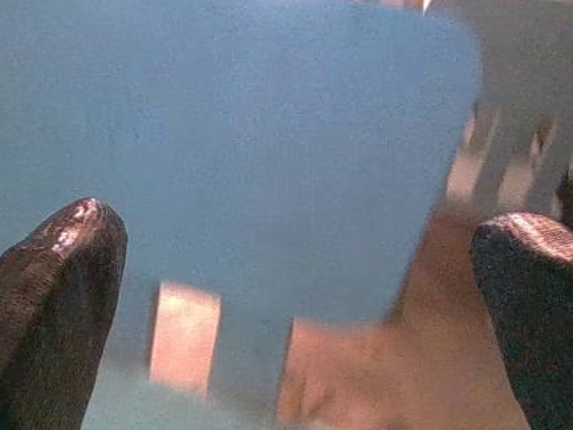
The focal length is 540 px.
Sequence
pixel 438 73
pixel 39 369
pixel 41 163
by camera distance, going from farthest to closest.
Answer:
pixel 41 163, pixel 438 73, pixel 39 369

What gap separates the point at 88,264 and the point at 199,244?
23.7 cm

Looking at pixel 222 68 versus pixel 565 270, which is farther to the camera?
pixel 222 68

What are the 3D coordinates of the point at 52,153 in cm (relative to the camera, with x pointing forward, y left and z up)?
(32.2, 14.3, 3.8)

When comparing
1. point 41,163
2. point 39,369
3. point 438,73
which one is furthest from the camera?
point 41,163

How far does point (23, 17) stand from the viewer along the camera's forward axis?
0.308 meters

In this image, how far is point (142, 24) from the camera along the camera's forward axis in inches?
11.66

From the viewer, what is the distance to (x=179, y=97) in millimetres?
300

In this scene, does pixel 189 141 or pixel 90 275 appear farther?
pixel 189 141

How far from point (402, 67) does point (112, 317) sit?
0.722 feet

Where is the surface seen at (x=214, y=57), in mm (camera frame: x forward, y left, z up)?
(292, 39, 86)

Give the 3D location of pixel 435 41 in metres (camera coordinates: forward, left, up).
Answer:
(0.268, -0.073, 0.085)

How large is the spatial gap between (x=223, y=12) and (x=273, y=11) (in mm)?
28

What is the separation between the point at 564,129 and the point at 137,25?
2.714 feet

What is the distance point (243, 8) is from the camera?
28.4 centimetres

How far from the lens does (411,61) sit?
273mm

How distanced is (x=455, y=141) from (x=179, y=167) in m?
0.150

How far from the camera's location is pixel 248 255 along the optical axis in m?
0.312

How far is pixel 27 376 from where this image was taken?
0.202 feet

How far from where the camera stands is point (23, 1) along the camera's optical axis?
1.005ft

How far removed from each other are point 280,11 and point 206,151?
0.085 m

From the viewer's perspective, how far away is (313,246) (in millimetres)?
304

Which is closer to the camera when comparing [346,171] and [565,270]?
[565,270]
